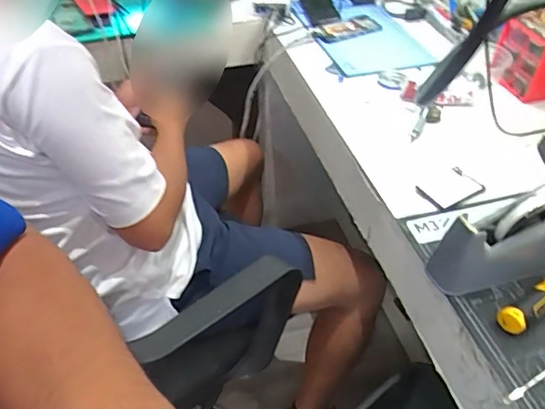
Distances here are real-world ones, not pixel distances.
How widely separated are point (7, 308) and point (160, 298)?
50.7 cm

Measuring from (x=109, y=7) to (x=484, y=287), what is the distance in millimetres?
996

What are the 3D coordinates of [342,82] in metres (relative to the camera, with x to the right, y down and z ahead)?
(0.143, -0.248, 1.011)

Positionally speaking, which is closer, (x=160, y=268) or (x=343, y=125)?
(x=160, y=268)

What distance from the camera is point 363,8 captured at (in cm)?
120.1

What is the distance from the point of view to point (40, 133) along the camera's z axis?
0.60 metres

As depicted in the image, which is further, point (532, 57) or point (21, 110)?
point (532, 57)

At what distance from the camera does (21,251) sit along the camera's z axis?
304 mm

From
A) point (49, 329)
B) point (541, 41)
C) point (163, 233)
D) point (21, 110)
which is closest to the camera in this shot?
point (49, 329)

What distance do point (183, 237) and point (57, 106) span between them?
286 millimetres

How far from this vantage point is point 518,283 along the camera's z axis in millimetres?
665

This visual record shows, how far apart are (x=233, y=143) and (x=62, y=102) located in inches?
23.96

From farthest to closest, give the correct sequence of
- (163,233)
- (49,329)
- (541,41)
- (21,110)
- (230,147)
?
(230,147) → (541,41) → (163,233) → (21,110) → (49,329)

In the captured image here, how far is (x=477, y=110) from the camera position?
0.96 m

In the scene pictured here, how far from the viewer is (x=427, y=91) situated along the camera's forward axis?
0.55 meters

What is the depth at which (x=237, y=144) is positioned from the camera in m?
1.19

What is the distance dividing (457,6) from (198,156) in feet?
2.36

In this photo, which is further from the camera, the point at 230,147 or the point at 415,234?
the point at 230,147

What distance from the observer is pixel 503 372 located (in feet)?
1.86

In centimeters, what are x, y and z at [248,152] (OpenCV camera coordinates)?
(-5.8, -12.5, 118.5)

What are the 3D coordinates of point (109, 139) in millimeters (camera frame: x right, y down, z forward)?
(-210, -83, 635)

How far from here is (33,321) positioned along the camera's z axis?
264mm

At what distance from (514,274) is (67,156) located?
0.60m
